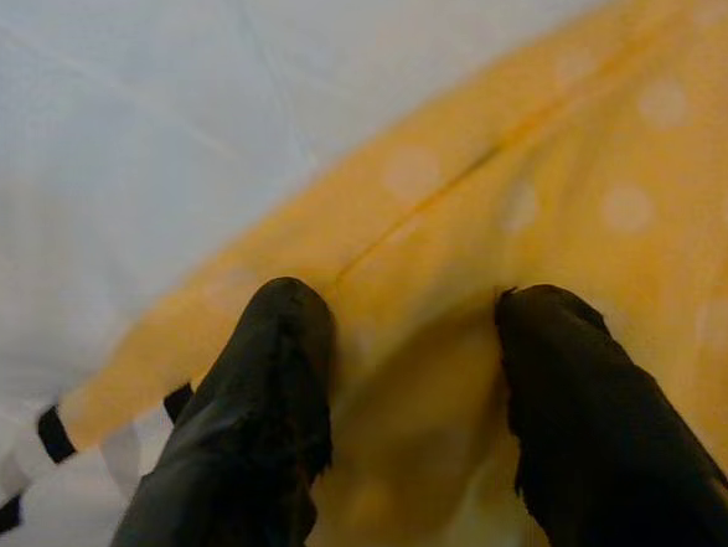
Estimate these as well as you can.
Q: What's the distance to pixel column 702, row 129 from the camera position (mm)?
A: Roughly 98 mm from the viewpoint.
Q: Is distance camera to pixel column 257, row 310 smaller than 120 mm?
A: yes
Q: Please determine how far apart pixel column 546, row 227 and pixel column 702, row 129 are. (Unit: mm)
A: 37 mm or so.
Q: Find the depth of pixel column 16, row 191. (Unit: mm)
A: Somewhere near 105 mm.
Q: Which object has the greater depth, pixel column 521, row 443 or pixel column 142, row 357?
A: Pixel column 142, row 357, it's more distant.
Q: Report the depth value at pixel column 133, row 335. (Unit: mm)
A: It's roughly 111 mm from the lens.
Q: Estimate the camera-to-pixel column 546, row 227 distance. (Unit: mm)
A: Looks like 100 mm.
